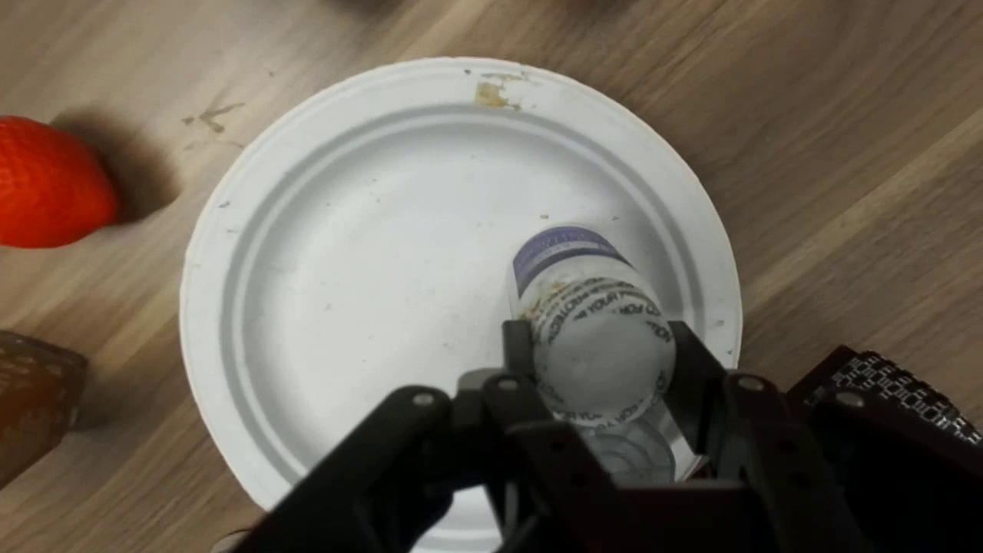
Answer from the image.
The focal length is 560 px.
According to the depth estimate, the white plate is 21.9 cm from the camera.
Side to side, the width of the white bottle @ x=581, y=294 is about 3.5 cm.
